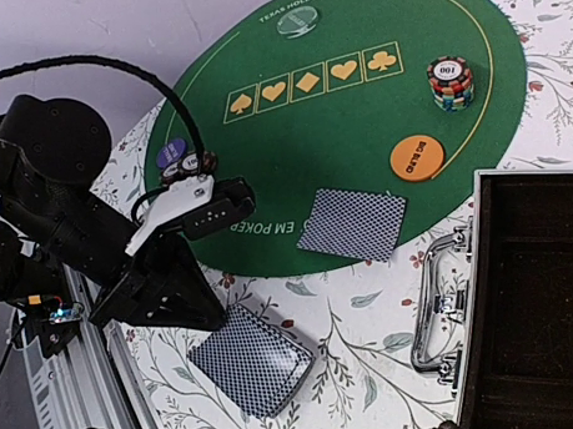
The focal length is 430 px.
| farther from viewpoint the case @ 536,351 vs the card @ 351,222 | The card. |
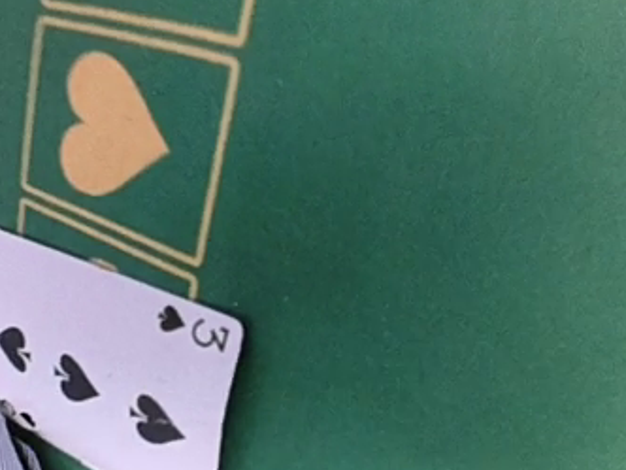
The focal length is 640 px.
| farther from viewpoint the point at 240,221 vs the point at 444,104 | The point at 240,221. |
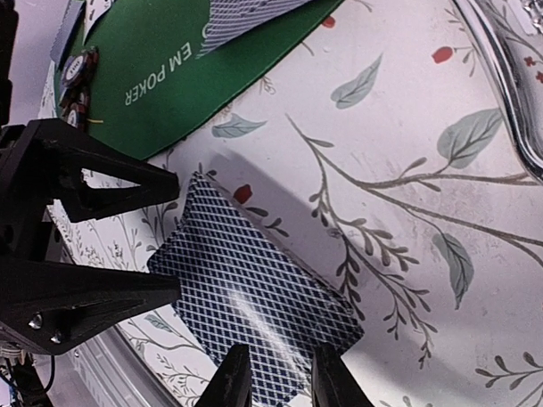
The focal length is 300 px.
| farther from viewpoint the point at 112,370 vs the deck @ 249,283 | The point at 112,370. |
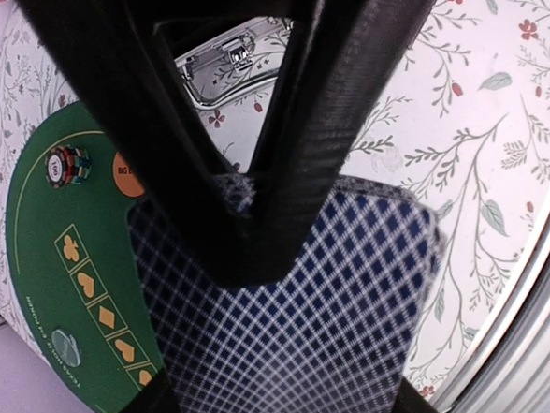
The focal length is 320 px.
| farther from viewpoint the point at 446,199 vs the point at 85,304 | The point at 85,304. |
